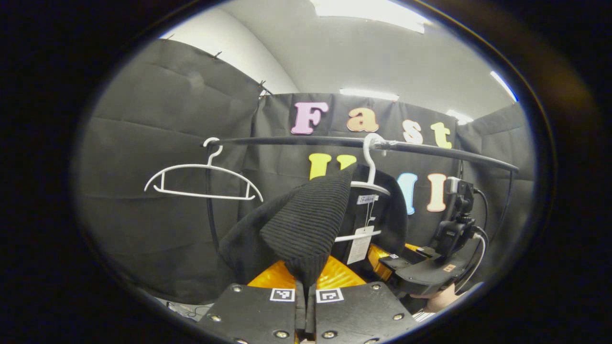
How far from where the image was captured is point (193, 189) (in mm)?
743

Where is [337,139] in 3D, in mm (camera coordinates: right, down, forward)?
(55, -67, 256)

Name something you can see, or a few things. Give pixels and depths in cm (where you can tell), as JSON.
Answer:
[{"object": "empty white hanger", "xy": [201, 181]}, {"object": "black ribbed knit garment", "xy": [306, 225]}, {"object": "dark rail", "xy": [287, 141], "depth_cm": 29.8}]

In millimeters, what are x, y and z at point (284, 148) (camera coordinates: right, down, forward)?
(-153, -211, 1101)

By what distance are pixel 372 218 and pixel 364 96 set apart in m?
1.241

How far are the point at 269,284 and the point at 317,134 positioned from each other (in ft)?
3.668

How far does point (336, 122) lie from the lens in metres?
1.095

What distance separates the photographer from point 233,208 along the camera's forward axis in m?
1.023

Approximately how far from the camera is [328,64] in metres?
2.024

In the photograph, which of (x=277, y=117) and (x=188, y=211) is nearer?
(x=188, y=211)

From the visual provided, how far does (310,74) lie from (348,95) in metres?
1.937

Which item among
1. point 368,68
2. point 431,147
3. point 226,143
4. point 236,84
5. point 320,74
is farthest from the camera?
point 320,74

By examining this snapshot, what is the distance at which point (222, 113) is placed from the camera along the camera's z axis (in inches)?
35.74

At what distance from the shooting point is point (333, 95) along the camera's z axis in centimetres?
113.8

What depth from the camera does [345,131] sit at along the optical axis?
1068mm

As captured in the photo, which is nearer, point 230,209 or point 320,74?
point 230,209

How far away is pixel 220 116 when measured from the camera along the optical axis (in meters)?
0.897

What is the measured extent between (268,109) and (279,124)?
0.236 meters
